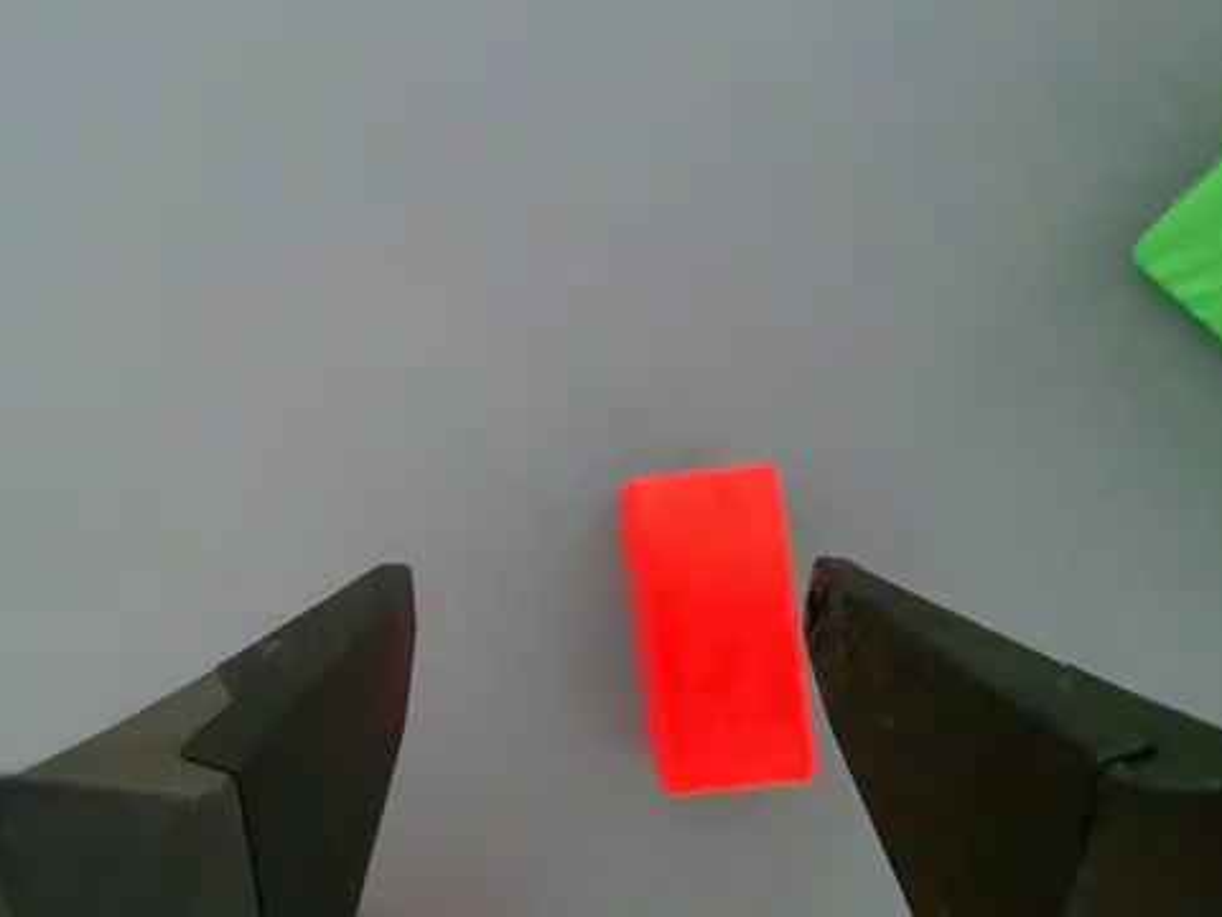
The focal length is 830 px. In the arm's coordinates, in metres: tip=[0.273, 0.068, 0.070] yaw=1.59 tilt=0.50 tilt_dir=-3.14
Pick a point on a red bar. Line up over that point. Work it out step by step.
Red bar: at (716, 627)
Where the gripper would land: (577, 602)
Offset right in the image ≈ 0.025 m
Offset up in the image ≈ -0.004 m
Image right, in the arm's axes = (cos(yaw), sin(yaw)) = (cos(1.59), sin(1.59)) = (-0.019, 1.000)
Image up, in the arm's axes = (-sin(yaw), cos(yaw)) = (-1.000, -0.019)
Move = offset right × image right + offset up × image up = 0.025 × (-0.019, 1.000) + (-0.004) × (-1.000, -0.019) = (0.004, 0.025) m
Target = tip + move = (0.273, 0.068) + (0.004, 0.025) = (0.277, 0.093) m
Length of the move = √(0.004² + 0.025²) = 0.025 m
Lined up before the move (within 0.02 m)? 0.025 ≥ 0.02, so no
